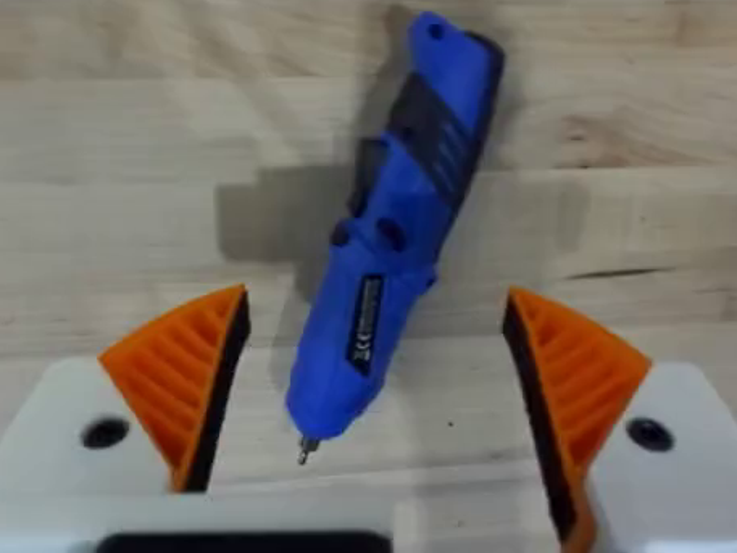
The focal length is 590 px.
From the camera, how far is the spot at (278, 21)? 26.2 cm
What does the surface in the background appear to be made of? The surface appears to be made of light-coloured wood.
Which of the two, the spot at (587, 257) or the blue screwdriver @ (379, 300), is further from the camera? the spot at (587, 257)
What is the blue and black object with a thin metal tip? It is a cordless electric screwdriver.
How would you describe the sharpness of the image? Soft and somewhat blurry.
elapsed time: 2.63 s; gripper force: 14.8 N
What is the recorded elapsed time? 2.63 s
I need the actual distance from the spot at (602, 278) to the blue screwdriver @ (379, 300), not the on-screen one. 14.2 cm
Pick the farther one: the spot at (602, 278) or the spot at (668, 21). the spot at (602, 278)
